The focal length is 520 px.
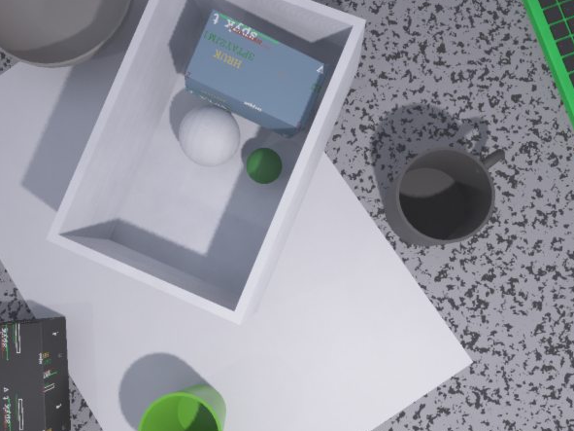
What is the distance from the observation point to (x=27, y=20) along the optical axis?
2.041ft

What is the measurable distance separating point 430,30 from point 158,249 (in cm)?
39.9

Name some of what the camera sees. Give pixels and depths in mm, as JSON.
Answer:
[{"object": "mug", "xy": [441, 197], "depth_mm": 574}, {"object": "box", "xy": [25, 382], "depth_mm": 538}]

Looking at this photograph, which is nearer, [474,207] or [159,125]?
[474,207]

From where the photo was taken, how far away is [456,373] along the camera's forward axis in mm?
560

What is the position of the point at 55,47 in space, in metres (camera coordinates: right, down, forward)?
(-0.277, -0.201, 0.619)

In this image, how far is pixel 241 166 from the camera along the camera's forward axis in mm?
594

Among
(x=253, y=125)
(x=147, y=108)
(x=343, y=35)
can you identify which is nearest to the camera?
(x=343, y=35)

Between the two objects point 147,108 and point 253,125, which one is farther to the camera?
point 253,125

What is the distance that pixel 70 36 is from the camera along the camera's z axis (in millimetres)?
622

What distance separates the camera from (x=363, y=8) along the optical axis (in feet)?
1.981

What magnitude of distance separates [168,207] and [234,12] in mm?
227

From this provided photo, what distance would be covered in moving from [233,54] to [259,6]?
69mm

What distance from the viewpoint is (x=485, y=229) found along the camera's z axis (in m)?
0.572

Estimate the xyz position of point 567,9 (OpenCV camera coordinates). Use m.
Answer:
(0.304, -0.223, 0.570)

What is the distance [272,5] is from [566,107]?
1.107 feet

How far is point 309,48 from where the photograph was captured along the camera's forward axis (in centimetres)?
57.2

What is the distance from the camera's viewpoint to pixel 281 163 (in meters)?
0.566
